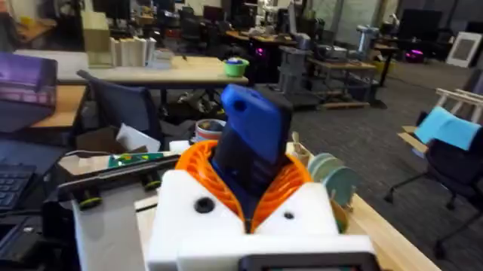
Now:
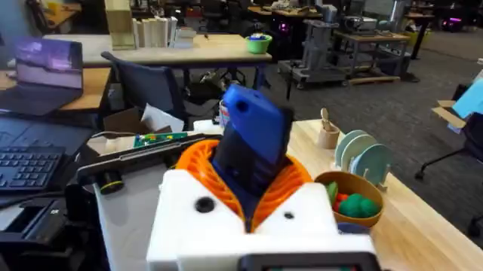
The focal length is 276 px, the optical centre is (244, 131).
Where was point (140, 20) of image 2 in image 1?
[118, 40]
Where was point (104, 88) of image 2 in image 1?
[78, 106]
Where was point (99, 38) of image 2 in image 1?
[74, 55]
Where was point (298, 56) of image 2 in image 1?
[274, 80]
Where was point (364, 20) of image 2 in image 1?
[335, 49]
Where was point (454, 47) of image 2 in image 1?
[417, 77]
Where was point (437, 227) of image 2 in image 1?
[398, 245]
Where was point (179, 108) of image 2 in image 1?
[156, 128]
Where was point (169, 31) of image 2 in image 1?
[147, 51]
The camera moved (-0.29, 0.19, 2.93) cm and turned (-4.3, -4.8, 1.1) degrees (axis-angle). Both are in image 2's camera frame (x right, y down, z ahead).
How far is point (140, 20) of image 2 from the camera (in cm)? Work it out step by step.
Match in image 1: (118, 40)
Lens distortion: small
Corrected for the turn = (118, 40) rotated by (4.3, 4.8, -1.1) degrees = (140, 22)
Shift in y = 22 − 20 = 2 px, too small to triangulate
Estimated depth ≈ 224.5 cm
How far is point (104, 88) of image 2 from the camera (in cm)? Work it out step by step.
Match in image 1: (78, 106)
Lens distortion: small
Corrected for the turn = (78, 106) rotated by (4.3, 4.8, -1.1) degrees = (106, 89)
Shift in x = 106 − 104 = 2 px, too small to triangulate
Estimated depth ≈ 137.4 cm
